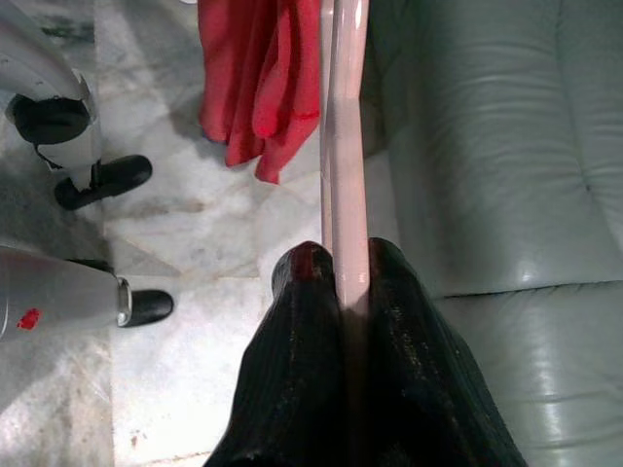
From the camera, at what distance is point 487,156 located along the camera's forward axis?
565mm

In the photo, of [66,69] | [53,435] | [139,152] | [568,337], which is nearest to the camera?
[66,69]

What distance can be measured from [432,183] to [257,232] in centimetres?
37.5

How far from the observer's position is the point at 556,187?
1.876 ft

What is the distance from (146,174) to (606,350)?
0.832 meters

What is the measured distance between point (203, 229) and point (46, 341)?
1.129 ft

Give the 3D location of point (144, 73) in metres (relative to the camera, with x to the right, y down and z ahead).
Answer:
(-0.364, -0.340, 0.841)

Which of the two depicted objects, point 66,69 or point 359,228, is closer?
point 359,228

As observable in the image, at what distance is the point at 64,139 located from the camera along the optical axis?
48.7 cm

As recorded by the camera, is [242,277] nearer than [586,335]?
No

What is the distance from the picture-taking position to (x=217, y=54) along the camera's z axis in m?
0.446

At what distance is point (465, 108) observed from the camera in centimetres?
58.3

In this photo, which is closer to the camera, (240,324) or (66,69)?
(66,69)

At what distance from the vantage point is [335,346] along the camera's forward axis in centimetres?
6.4

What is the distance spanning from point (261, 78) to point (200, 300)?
509 mm

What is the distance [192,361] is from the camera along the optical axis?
749 millimetres

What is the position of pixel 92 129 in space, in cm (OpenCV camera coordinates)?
(-29.6, -13.6, 52.4)

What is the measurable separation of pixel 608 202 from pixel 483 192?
0.730 ft

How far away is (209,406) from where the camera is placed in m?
0.741

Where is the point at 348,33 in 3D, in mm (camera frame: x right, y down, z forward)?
(8, -43, 84)

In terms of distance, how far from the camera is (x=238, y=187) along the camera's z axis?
33.04 inches

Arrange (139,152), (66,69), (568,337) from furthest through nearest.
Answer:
1. (139,152)
2. (568,337)
3. (66,69)

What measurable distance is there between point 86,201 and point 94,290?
401mm
